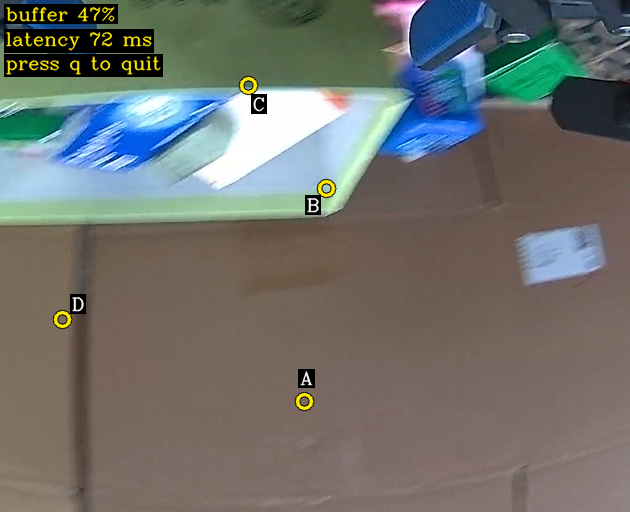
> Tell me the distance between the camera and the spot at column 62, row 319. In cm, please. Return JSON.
{"answer_cm": 36.5}
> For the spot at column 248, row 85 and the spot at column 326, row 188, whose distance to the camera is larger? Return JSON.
{"answer": "spot at column 326, row 188"}
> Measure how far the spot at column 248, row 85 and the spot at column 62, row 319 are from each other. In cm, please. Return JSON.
{"answer_cm": 27.0}
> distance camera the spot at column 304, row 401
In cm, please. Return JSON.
{"answer_cm": 36.6}
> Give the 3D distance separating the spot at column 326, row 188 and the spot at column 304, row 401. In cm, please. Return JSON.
{"answer_cm": 15.6}
